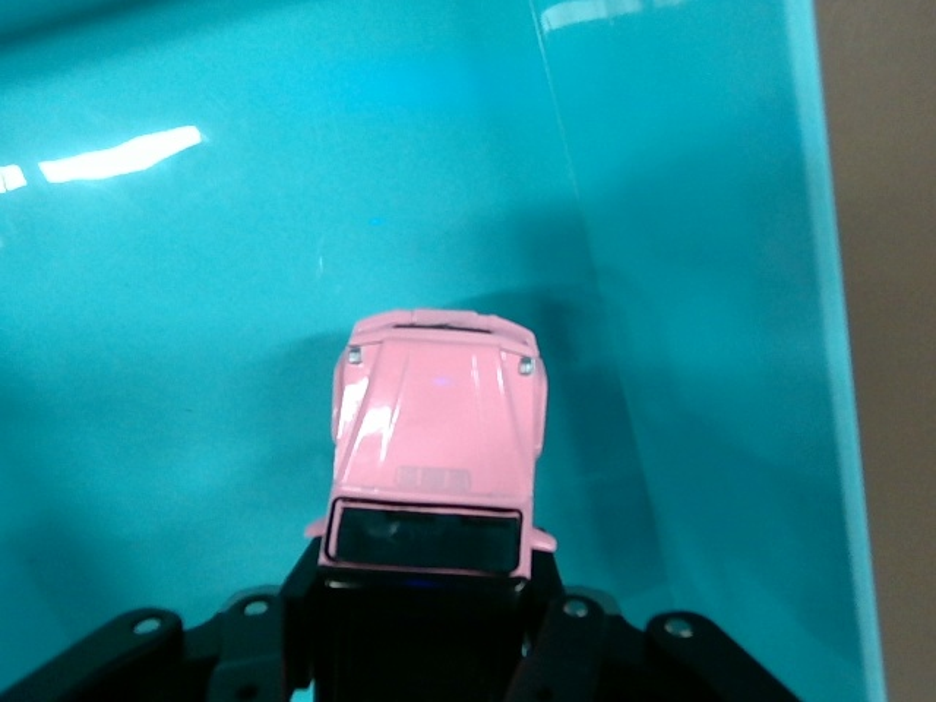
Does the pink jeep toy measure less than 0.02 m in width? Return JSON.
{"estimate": false}
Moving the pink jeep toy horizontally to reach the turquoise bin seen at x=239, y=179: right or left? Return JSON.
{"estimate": "left"}
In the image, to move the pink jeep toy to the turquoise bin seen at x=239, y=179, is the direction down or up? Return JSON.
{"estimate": "up"}
